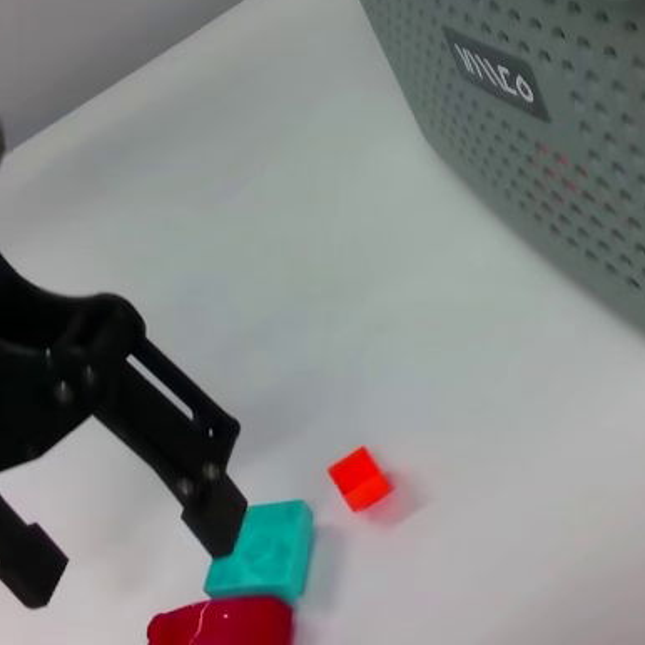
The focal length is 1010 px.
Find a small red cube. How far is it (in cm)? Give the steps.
Pixel: (358, 478)
Opposite edges: (346, 457), (377, 504)
Size in pixels = sqrt((377 - 346)**2 + (504 - 457)**2) = 56 px
Actual size ~ 1.8 cm
Distance from the camera = focal length * actual size / size in pixels = 1010 * 1.8 / 56 = 32.5 cm
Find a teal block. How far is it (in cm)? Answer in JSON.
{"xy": [266, 550], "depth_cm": 33.3}
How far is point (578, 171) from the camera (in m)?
0.30
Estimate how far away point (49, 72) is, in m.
0.72
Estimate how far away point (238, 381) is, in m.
0.42
